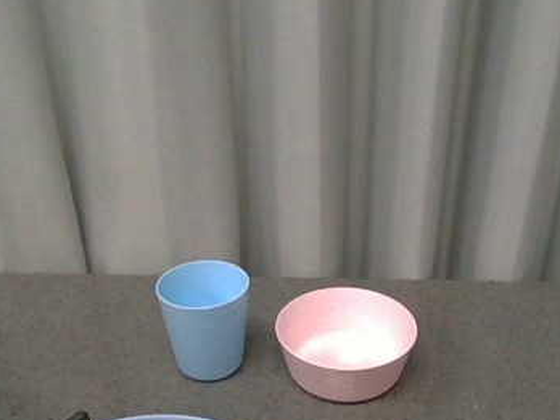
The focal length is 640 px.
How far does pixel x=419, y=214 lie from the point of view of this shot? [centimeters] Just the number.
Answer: 67.4
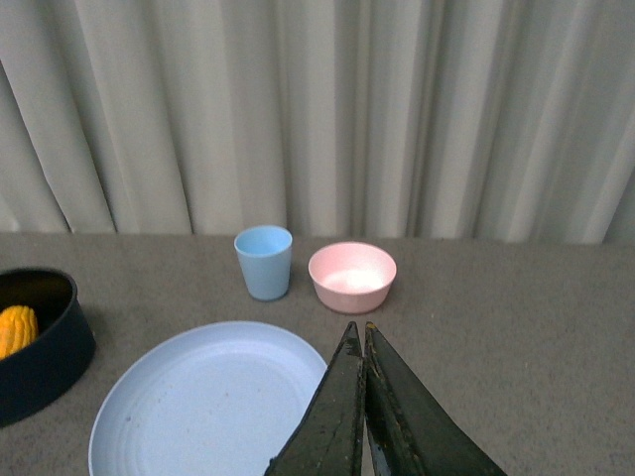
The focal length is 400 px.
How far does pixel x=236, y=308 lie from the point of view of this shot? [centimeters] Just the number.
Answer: 54.0
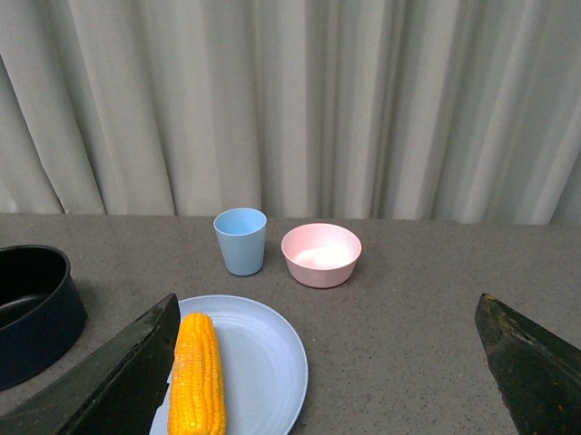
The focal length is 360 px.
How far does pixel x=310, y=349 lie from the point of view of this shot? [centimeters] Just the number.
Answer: 43.1
